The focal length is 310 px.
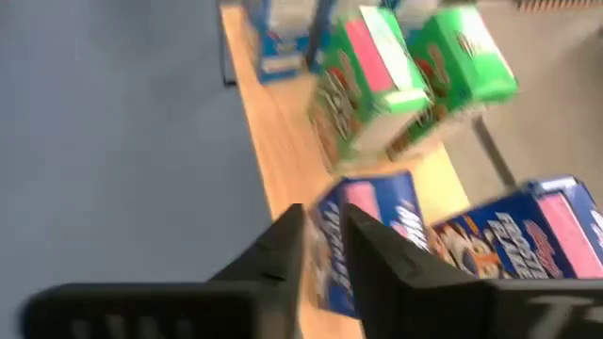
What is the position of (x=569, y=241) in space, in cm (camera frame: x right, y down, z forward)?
(14.6, 3.8, 16.6)

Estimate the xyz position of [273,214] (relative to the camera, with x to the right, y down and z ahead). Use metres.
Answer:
(-0.024, 0.037, 0.271)

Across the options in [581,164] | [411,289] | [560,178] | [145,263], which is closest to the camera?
[411,289]

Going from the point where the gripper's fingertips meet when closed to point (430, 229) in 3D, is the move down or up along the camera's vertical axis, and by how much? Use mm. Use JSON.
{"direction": "down", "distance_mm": 32}

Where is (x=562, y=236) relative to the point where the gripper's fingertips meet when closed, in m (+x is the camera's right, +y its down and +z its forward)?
(0.132, 0.017, 0.058)

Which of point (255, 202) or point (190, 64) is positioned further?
point (190, 64)

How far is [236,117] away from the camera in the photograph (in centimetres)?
46.3

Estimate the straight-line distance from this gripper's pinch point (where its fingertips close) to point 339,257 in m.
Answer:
0.07

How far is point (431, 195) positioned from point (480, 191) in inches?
54.56

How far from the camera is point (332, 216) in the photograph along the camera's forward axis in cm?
17.7

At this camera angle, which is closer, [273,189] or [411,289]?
[411,289]

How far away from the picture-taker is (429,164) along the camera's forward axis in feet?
1.04

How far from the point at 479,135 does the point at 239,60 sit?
5.308ft

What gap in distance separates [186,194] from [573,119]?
7.242 ft

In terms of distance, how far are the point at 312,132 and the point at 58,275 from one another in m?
0.33

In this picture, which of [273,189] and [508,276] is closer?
[508,276]

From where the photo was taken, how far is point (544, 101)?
69.49 inches

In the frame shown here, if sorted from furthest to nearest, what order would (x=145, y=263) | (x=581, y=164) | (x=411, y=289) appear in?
1. (x=581, y=164)
2. (x=145, y=263)
3. (x=411, y=289)

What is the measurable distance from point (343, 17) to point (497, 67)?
10.8 centimetres

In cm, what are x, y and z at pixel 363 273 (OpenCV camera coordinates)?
(1.6, 2.6, 8.0)

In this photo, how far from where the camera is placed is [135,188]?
399 millimetres

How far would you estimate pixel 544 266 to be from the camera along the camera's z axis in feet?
0.58

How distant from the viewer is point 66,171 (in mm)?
391

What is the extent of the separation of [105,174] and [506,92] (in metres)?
0.44

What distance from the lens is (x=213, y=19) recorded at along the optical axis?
52.1 centimetres

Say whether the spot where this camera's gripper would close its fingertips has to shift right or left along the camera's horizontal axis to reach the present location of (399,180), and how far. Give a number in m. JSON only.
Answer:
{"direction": "right", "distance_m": 0.040}

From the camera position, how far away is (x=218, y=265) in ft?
1.26
